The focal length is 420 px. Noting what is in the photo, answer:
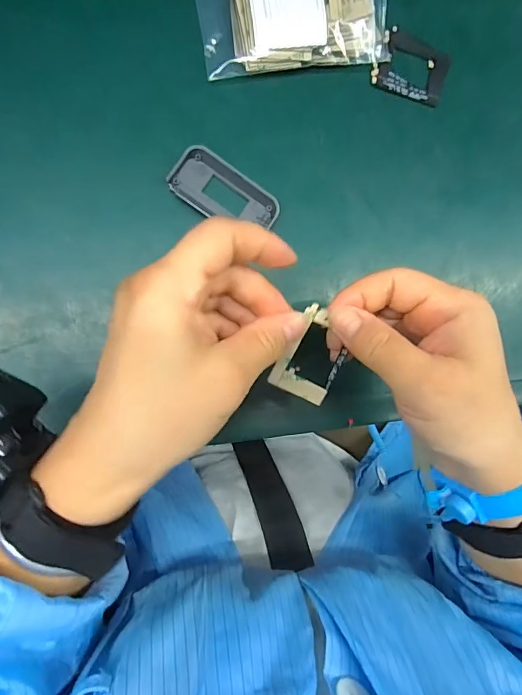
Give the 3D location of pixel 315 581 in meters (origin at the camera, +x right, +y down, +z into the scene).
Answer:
(0.031, 0.133, 0.240)

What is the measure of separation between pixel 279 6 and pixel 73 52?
141 millimetres

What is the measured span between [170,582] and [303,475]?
0.165 meters

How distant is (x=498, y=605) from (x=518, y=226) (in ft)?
0.895

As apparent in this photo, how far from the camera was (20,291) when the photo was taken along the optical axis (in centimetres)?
27.7

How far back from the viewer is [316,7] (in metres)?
0.286

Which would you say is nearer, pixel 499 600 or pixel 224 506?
pixel 499 600

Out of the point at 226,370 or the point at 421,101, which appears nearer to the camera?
the point at 226,370

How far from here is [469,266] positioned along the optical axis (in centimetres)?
33.0

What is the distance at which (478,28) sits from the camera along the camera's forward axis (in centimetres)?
33.4

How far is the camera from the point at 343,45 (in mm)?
296

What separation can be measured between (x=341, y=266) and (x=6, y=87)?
9.84 inches

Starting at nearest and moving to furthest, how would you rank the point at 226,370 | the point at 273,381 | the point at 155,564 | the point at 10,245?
1. the point at 226,370
2. the point at 273,381
3. the point at 10,245
4. the point at 155,564

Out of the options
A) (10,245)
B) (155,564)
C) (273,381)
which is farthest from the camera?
(155,564)

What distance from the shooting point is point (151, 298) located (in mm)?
168

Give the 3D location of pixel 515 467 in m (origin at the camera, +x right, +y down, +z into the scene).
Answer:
(0.126, 0.059, 0.209)

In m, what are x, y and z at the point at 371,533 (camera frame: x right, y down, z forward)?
(0.092, 0.156, 0.353)

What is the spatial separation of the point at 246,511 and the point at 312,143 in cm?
28.9

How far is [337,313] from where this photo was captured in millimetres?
218

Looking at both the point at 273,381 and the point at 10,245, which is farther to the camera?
the point at 10,245

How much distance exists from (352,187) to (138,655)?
0.313m

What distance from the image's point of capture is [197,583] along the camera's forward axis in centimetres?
23.7

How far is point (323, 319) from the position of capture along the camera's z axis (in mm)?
225
